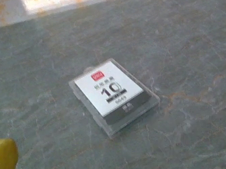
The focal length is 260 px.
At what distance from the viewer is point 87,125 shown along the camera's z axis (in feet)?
0.831

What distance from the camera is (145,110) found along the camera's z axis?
0.236 metres

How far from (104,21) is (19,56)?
130mm

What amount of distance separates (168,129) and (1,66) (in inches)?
9.87

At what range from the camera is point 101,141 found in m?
0.235

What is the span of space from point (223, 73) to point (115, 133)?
121mm

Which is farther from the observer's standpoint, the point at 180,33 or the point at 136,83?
the point at 180,33

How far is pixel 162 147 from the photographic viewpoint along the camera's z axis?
0.214m

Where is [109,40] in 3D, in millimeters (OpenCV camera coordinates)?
(-5, -59, 353)

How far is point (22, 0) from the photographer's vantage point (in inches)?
18.77

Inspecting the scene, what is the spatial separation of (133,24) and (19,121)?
0.630 ft

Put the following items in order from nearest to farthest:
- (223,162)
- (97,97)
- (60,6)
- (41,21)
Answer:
(223,162)
(97,97)
(41,21)
(60,6)

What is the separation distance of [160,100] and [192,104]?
3.1 cm

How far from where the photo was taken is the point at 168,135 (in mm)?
220

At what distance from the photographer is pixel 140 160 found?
21.1cm

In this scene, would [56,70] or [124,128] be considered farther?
[56,70]

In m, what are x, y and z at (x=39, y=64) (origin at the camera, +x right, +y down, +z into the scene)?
(-0.092, -0.027, 0.351)

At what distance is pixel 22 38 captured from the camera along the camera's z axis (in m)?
0.418

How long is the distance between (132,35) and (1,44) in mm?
206

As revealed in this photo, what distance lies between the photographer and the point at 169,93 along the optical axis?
25.3 centimetres

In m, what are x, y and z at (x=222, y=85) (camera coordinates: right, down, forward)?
(0.105, 0.002, 0.243)

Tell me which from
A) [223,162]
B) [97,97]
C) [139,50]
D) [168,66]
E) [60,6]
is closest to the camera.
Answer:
[223,162]

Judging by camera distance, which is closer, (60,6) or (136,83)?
(136,83)
